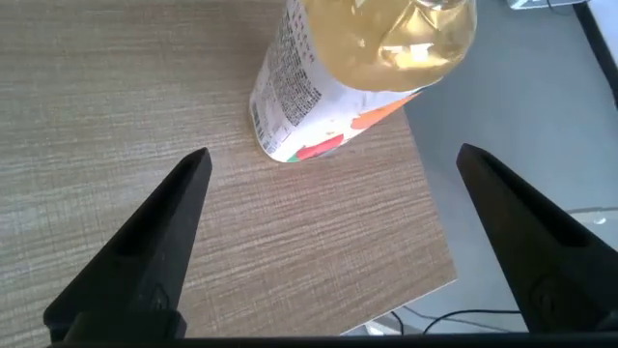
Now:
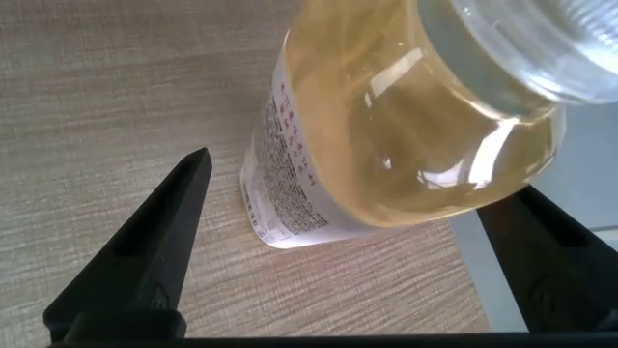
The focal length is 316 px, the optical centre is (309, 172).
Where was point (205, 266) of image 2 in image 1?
[218, 172]
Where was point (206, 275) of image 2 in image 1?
[218, 179]
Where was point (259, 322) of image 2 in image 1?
[260, 220]
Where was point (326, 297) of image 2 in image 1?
[315, 207]
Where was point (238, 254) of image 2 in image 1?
[245, 167]
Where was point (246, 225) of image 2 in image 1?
[253, 144]
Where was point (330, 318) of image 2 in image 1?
[318, 224]
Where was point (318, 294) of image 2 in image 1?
[308, 205]
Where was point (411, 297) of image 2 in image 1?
[385, 216]
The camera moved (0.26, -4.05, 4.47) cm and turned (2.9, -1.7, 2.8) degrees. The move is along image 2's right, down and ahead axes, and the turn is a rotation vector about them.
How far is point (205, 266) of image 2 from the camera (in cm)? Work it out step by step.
Same point in image 1: (218, 172)
Lens distortion: small
Corrected for the turn = (218, 172) rotated by (-2.9, 1.7, -2.8) degrees = (228, 192)
Shift in y = 192 - 266 = -74 px
Pixels from centre = 192 - 172 = 20 px
Depth = (focal length * move down - pixels from centre * move ahead) / shift = (316 * (-4.05) - 20 * 4.47) / (-74) = (-1279.8 - 89.4) / (-74) = -1369.2 / (-74) = 18.5 cm
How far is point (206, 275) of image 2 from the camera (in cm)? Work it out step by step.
Same point in image 1: (218, 179)
Lens distortion: small
Corrected for the turn = (218, 179) rotated by (-2.9, 1.7, -2.8) degrees = (229, 199)
Shift in y = 199 - 275 = -76 px
Pixels from centre = 199 - 172 = 27 px
Depth = (focal length * move down - pixels from centre * move ahead) / shift = (316 * (-4.05) - 27 * 4.47) / (-76) = (-1279.8 - 120.69) / (-76) = -1400.49 / (-76) = 18.4 cm
